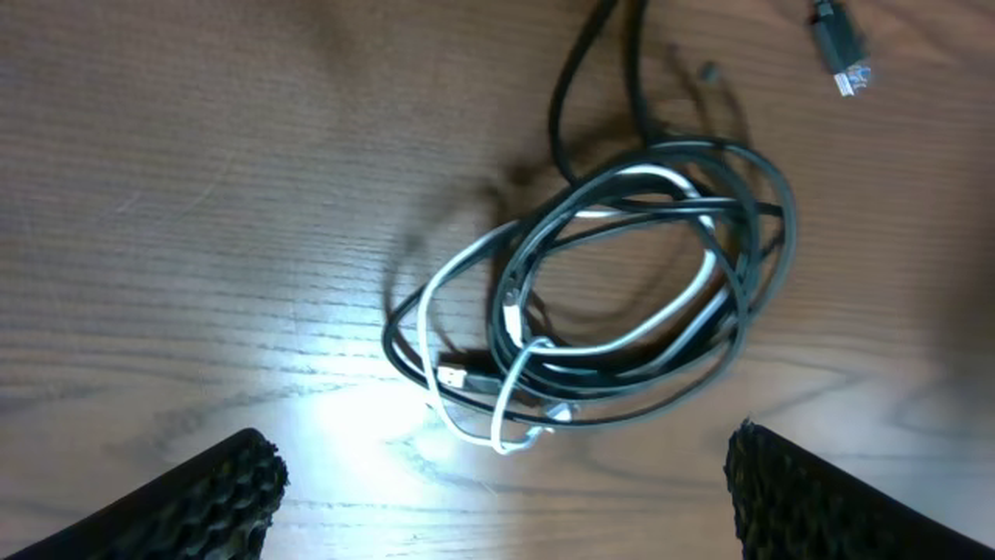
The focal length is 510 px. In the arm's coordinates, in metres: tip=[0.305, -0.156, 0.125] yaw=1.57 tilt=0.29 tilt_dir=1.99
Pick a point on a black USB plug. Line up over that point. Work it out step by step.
Black USB plug: pixel (834, 30)
Spot straight below the gripper: (418, 256)
Gap right in the picture ≈ 0.187 m
Gap up in the picture ≈ 0.095 m
Picture right, in the arm's axes = (cos(yaw), sin(yaw)) = (cos(1.57), sin(1.57)) = (0.001, 1.000)
Picture up, in the arm's axes = (-sin(yaw), cos(yaw)) = (-1.000, 0.001)
Move = gap right × picture right + gap up × picture up = 0.187 × (0.001, 1.000) + 0.095 × (-1.000, 0.001) = (-0.095, 0.187) m
Goal = tip + move = (0.305, -0.156) + (-0.095, 0.187) = (0.210, 0.031) m
Distance to move = √((-0.095)² + 0.187²) = 0.210 m
Lined up before the move (within 0.02 m)? 0.210 ≥ 0.02, so no
